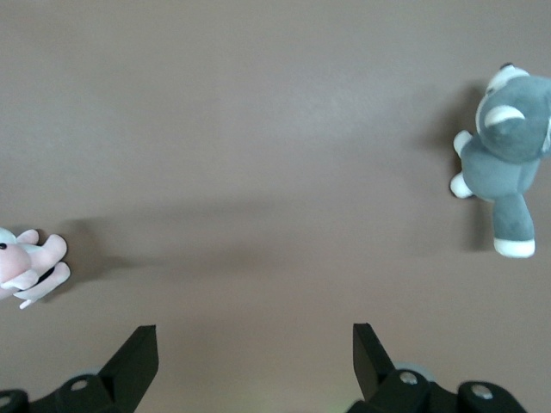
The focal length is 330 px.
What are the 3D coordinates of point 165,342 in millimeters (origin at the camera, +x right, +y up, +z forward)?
(-218, -262, 646)

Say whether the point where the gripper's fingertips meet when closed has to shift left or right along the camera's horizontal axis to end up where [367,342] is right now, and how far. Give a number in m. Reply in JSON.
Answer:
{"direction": "right", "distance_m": 0.046}

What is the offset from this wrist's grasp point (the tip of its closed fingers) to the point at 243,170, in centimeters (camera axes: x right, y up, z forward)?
(-4.9, 12.5, 42.1)

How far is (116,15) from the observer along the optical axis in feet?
1.801

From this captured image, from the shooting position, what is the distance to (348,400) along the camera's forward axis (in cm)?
65.4

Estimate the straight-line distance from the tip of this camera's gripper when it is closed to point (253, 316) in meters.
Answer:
0.491

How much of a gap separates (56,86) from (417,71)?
616 mm

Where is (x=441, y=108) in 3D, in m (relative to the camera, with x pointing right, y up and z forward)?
(0.275, 0.167, 0.557)

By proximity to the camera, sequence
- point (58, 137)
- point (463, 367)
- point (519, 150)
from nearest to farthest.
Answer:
1. point (519, 150)
2. point (58, 137)
3. point (463, 367)

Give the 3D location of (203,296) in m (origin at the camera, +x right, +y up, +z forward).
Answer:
(-0.139, -0.167, 0.627)

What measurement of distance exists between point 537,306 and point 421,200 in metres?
0.300

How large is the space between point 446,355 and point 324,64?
0.581 meters

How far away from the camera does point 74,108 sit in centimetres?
57.7

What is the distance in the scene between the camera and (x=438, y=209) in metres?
0.585

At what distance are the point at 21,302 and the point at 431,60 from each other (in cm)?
87.1

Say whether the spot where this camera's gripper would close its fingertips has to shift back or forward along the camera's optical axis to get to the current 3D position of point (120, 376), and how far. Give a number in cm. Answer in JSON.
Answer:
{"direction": "back", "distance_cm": 4.9}

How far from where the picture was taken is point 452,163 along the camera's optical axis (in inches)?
22.48

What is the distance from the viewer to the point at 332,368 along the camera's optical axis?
64.4 cm

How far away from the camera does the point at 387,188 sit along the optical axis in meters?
0.582

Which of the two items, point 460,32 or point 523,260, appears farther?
point 523,260

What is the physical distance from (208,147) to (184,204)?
11.1 cm

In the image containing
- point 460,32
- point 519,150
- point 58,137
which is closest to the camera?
point 519,150

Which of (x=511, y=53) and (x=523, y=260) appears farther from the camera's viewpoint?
(x=523, y=260)

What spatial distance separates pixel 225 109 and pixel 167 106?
0.100 metres

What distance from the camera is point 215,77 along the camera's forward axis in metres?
0.560

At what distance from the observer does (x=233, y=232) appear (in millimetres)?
605
